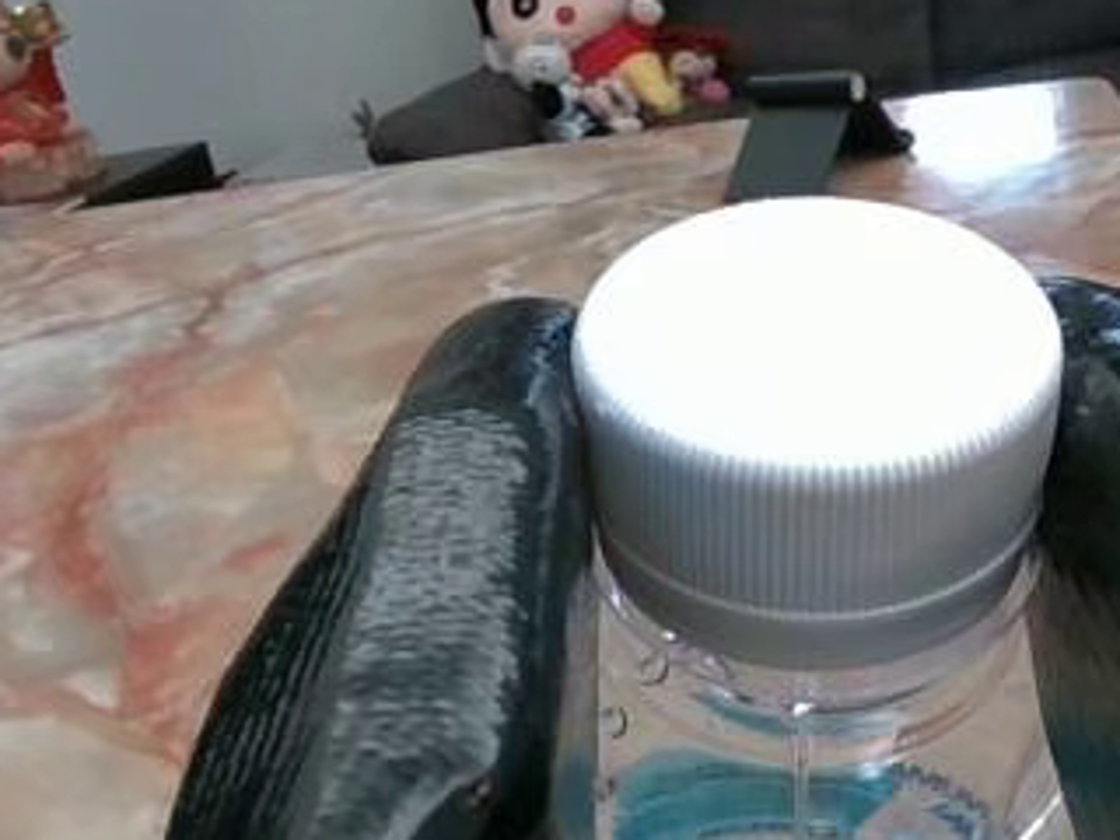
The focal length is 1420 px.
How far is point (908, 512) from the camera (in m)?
0.07
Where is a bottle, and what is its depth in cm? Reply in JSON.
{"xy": [775, 309], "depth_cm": 8.5}
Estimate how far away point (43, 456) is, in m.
0.63
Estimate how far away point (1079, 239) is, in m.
0.67
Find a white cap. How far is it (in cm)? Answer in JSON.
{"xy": [813, 376], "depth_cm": 7.9}
